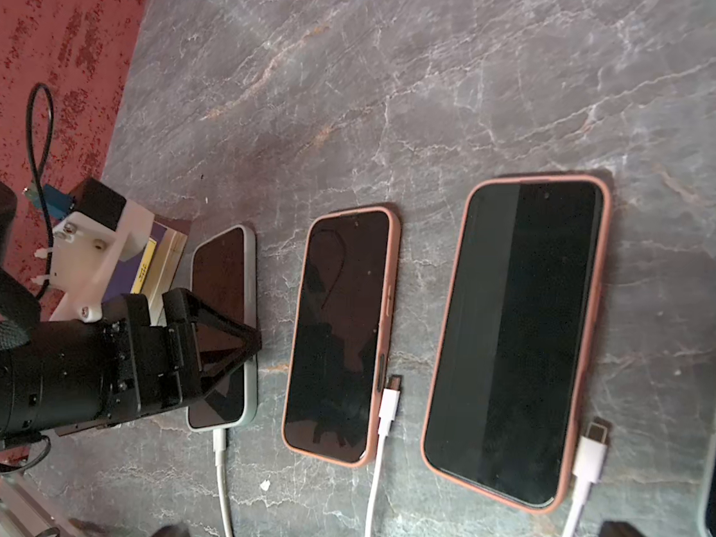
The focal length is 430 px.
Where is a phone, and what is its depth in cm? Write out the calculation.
Location: (530, 259)
Edges: (443, 322), (589, 348)
Apparent size = sqrt((589 - 443)**2 + (348 - 322)**2) = 148 px
Actual size ~ 7.5 cm
Distance from the camera = focal length * actual size / apparent size = 430 * 7.5 / 148 = 21.8 cm
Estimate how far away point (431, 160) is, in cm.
27.7
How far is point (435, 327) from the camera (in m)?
0.252
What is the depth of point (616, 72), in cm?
22.3
